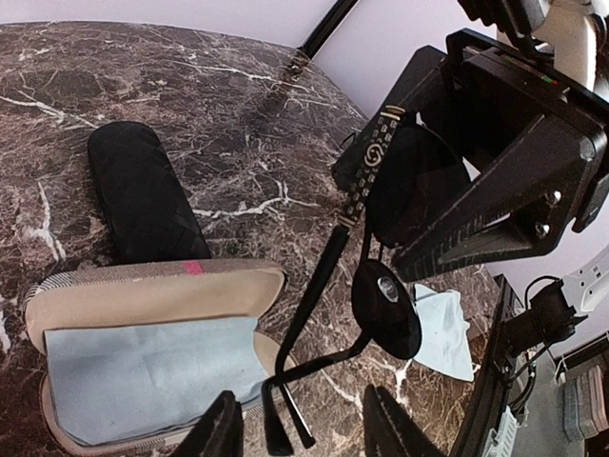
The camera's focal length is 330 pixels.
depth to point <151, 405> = 153 millimeters.
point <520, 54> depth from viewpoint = 103 millimeters.
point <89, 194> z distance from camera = 218 millimeters.
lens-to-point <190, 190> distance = 280 millimeters.
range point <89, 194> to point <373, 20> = 739 millimeters.
